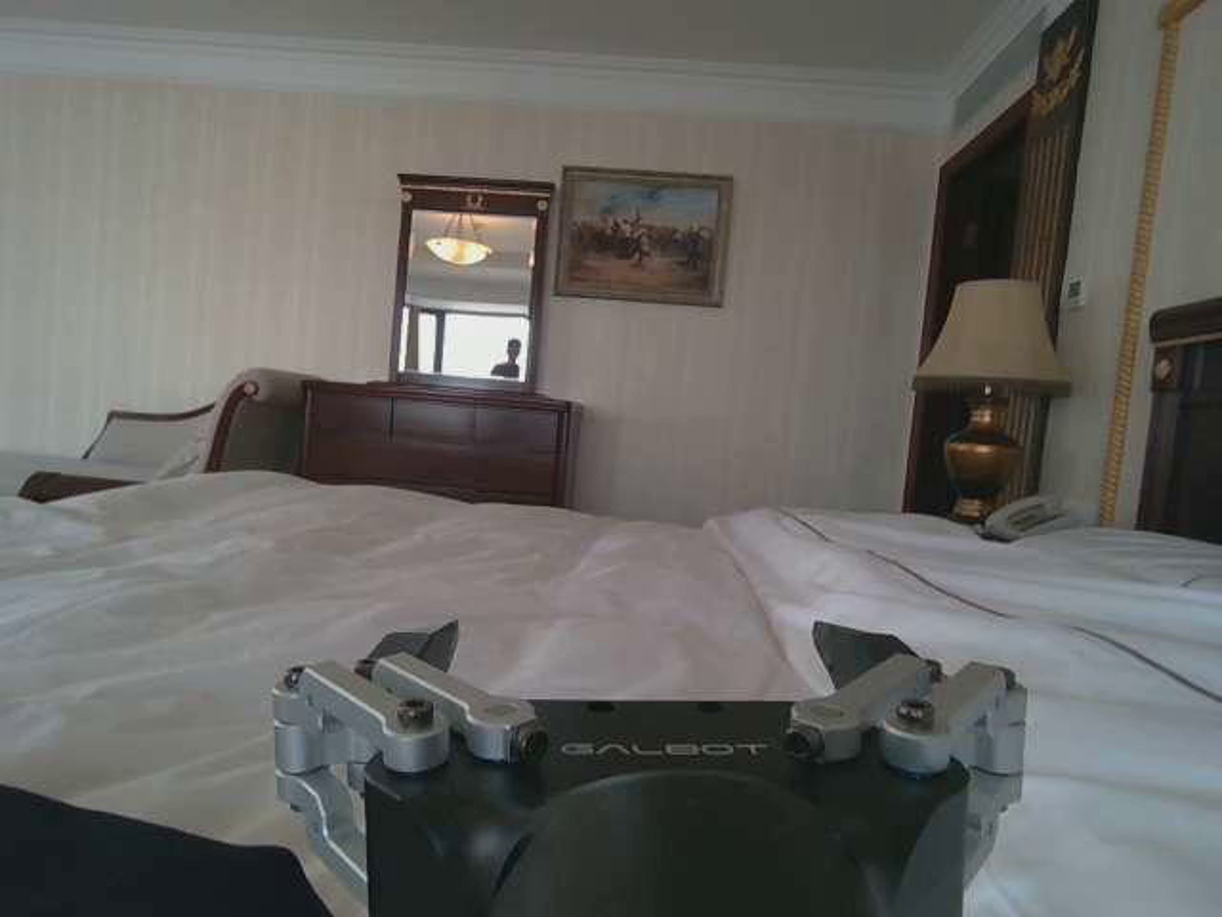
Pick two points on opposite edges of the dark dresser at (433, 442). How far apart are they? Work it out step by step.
Actual size ≈ 114.6 cm
Edge pixels: (304, 433), (573, 452)
Size in the image = √((573 - 304)² + (452 - 433)²) = 270 px
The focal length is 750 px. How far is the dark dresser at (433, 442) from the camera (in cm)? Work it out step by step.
Distance = focal length · actual size / size in the image = 750 · 114.6 / 270 = 318.3 cm
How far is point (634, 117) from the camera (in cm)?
346.1
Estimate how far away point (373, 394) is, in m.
3.137
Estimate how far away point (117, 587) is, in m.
0.691
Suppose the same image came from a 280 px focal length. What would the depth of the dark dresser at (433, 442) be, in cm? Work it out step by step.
Distance = focal length · actual size / size in the image = 280 · 114.6 / 270 = 118.8 cm
